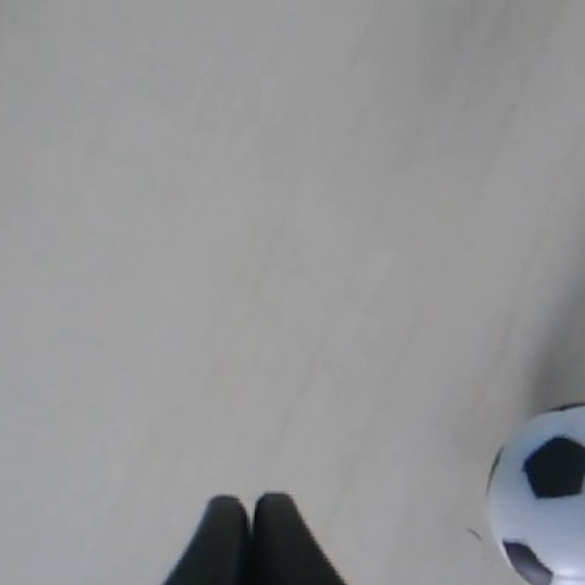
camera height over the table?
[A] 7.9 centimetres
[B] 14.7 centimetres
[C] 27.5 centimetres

B

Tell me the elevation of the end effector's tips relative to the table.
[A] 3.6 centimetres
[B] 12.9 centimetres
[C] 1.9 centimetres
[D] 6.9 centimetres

A

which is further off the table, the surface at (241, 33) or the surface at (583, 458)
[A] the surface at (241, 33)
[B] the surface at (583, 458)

B

